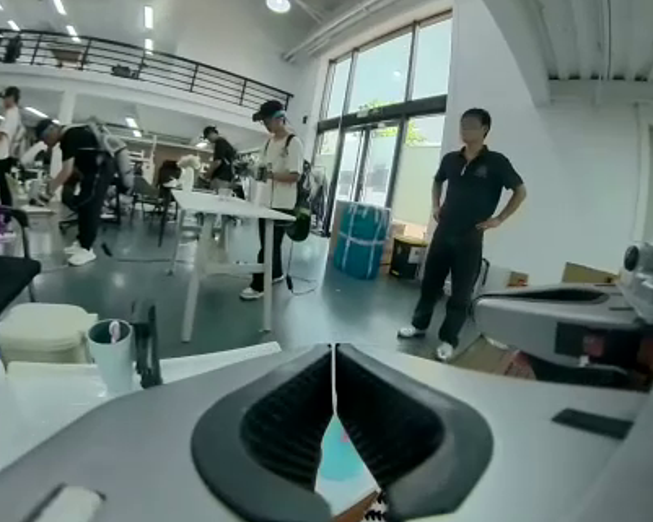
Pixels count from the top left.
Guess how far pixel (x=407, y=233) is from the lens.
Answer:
360.8 cm or so.
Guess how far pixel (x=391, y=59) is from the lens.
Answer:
345.8 cm or so.
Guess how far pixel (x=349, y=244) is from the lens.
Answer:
287.6 cm or so.
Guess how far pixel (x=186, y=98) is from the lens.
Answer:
396.8 cm or so.
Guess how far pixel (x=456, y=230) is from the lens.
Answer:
137.3 cm or so.
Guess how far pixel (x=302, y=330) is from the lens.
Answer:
159.4 cm or so.
